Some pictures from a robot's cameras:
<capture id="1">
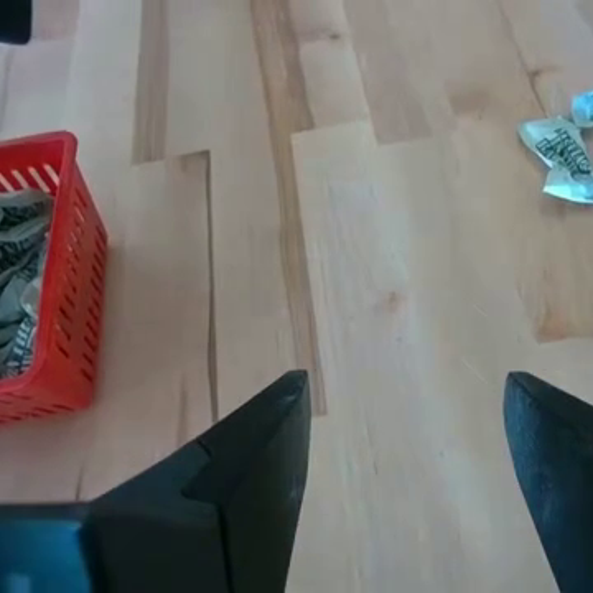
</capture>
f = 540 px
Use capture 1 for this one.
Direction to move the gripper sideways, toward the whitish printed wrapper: right.
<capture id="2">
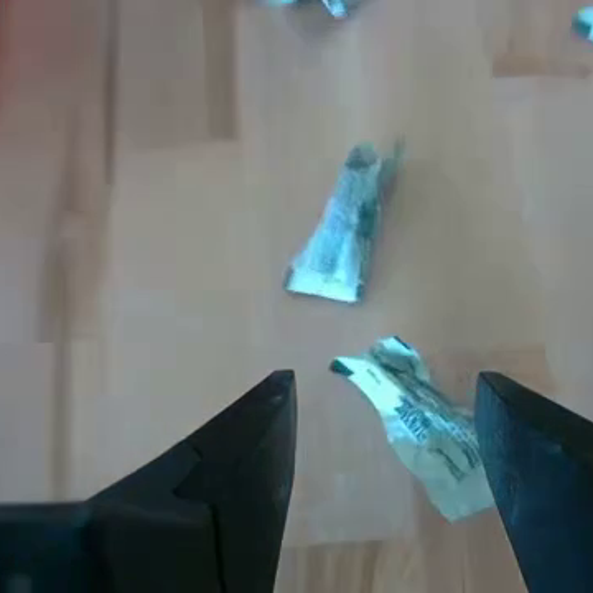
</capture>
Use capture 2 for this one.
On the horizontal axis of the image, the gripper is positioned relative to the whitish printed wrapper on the left.
